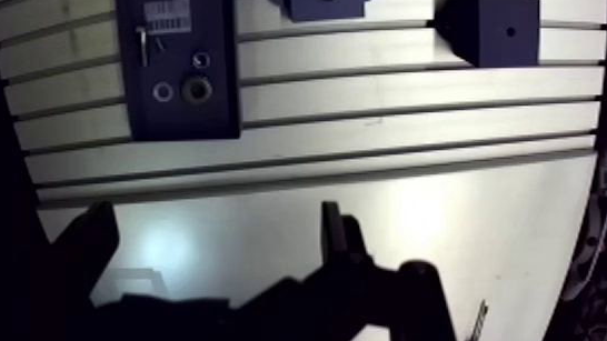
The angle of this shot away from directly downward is 24°.
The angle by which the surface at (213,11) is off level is 3°.
